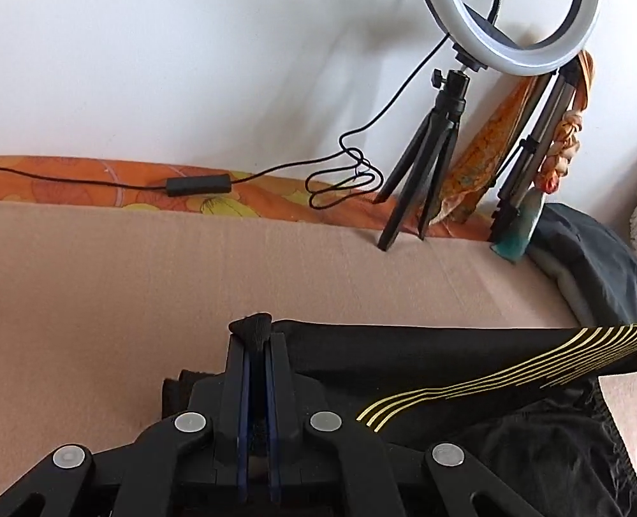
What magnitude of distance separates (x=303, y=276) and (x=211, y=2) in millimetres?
280

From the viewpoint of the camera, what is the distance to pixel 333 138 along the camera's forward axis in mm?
459

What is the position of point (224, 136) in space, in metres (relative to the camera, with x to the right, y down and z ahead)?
(-0.104, -0.139, 0.419)

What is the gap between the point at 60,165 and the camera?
1.172 feet

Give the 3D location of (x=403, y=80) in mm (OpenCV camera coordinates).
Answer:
(107, -207, 424)

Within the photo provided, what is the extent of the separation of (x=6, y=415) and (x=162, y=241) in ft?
0.656

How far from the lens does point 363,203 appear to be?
0.496 metres

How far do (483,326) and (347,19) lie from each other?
354 millimetres

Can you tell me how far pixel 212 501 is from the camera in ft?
0.207

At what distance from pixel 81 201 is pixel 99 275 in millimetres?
109

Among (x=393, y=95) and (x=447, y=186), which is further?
(x=447, y=186)

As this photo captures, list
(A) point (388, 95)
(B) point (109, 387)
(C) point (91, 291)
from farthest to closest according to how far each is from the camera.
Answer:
(A) point (388, 95) → (C) point (91, 291) → (B) point (109, 387)

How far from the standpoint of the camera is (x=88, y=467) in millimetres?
58

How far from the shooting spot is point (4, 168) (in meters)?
0.322

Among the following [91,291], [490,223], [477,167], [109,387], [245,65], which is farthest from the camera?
[490,223]

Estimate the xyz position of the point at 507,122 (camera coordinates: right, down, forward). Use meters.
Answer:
(0.270, -0.184, 0.481)

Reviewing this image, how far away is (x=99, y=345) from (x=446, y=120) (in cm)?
37.1

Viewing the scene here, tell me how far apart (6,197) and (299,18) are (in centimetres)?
34.9

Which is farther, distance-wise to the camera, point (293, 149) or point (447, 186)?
point (447, 186)

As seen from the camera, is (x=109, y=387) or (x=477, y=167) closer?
(x=109, y=387)

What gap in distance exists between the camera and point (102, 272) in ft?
0.902

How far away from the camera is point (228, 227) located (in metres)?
0.367

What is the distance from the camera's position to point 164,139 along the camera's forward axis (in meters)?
0.400
